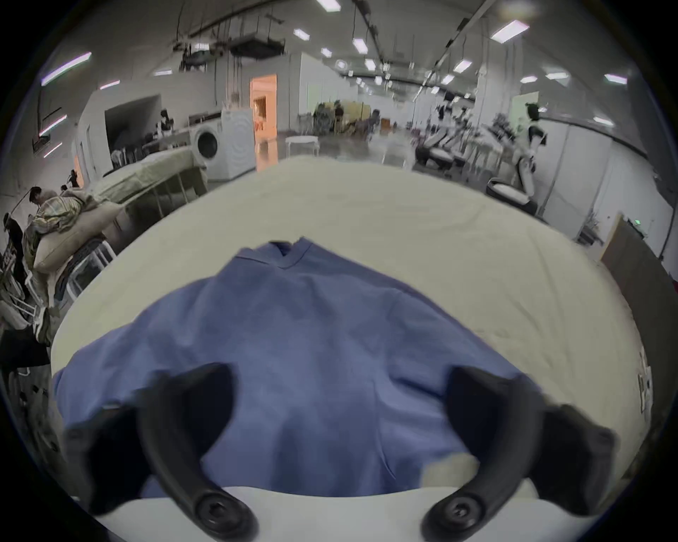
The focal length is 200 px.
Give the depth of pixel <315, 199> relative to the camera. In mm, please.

437

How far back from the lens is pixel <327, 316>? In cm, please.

19.2

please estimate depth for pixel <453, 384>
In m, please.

0.070

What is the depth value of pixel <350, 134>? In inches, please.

226.6

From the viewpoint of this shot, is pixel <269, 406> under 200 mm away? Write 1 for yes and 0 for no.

1

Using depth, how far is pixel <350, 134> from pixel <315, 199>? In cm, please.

696.4

